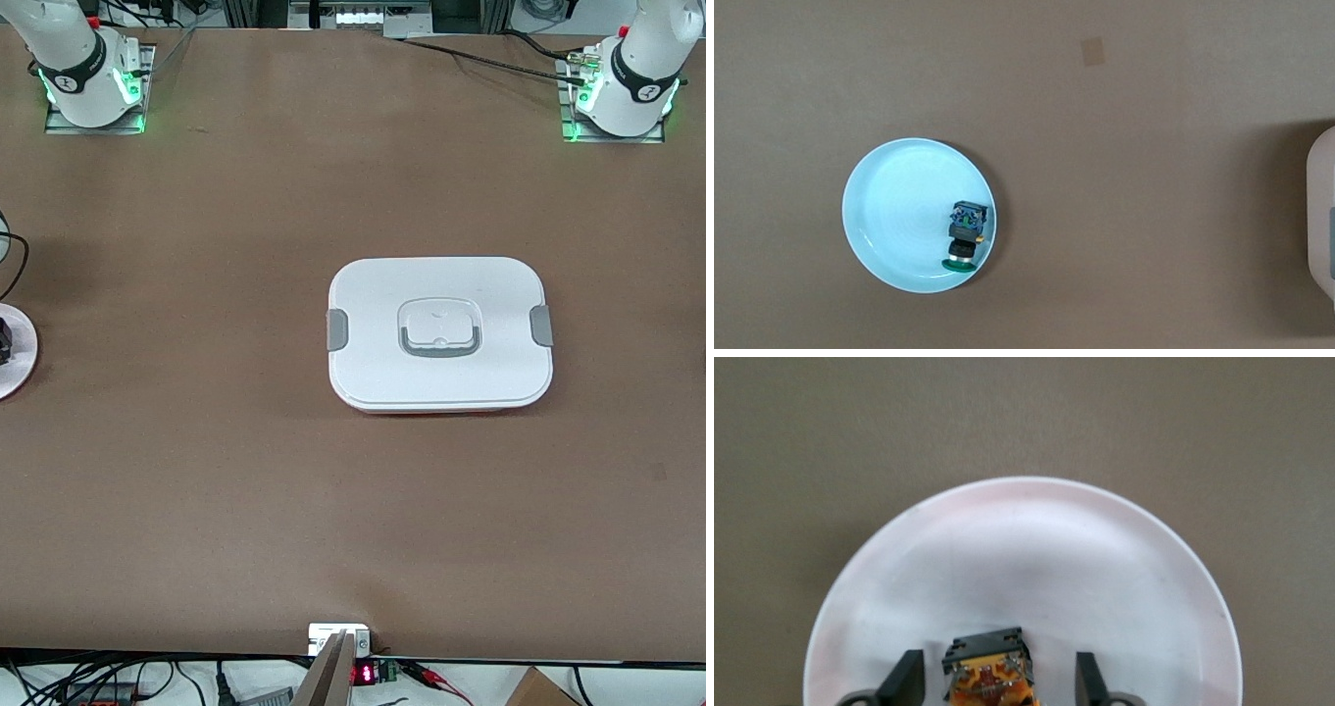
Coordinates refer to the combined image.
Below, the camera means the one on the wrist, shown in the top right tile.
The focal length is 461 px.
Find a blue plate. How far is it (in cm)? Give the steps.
Position in the image: (885, 222)
Opposite edges: (842, 215), (996, 215)
Apparent span = 996 − 842 = 154 px
Real span ≈ 18.4 cm
Depth = focal length × real span ÷ apparent span = 461 × 18.4 ÷ 154 = 55.1 cm
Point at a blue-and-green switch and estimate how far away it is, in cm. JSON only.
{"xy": [967, 232], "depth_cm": 52.2}
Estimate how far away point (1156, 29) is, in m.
0.502
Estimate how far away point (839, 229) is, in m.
0.562
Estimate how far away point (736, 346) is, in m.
0.596
